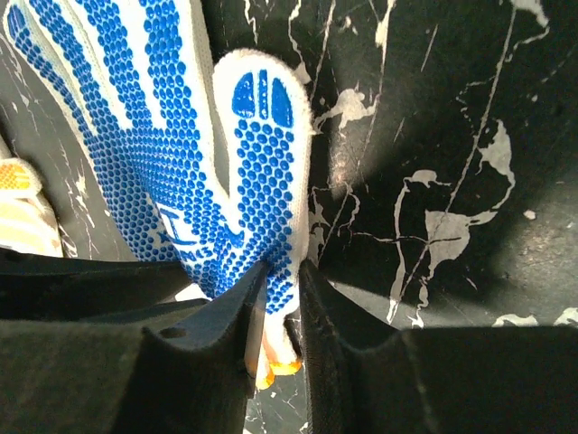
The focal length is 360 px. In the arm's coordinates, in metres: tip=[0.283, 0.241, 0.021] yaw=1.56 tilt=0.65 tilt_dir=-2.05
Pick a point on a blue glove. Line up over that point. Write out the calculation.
Blue glove: pixel (125, 65)
Where the gripper would land: (283, 267)
Gap right in the picture ~ -0.063 m
Gap up in the picture ~ 0.074 m
Picture right, in the arm's axes = (cos(yaw), sin(yaw)) = (cos(1.56), sin(1.56)) = (0.011, 1.000)
Picture up, in the arm's axes = (-sin(yaw), cos(yaw)) = (-1.000, 0.011)
Move = gap right * picture right + gap up * picture up = -0.063 * (0.011, 1.000) + 0.074 * (-1.000, 0.011) = (-0.075, -0.062) m
Goal = tip + move = (0.283, 0.241) + (-0.075, -0.062) = (0.208, 0.179) m
Distance to move = sqrt((-0.075)**2 + (-0.062)**2) = 0.097 m
Lined up to begin with (within 0.02 m)? 0.097 >= 0.02, so no
